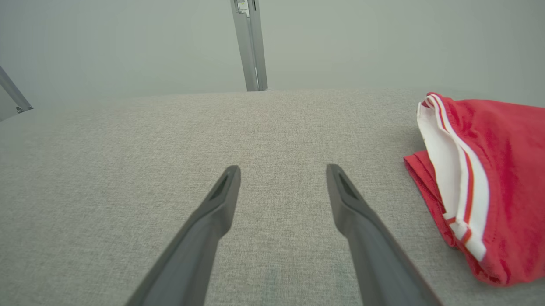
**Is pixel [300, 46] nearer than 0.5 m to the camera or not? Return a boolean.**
False

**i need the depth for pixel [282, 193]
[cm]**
Close to 20.2 cm.

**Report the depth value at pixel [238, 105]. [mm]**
360 mm from the camera.

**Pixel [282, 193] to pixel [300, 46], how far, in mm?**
Estimated: 565 mm.

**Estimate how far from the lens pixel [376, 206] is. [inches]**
About 7.2 in.

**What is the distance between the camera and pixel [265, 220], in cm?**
Roughly 18.3 cm from the viewpoint.

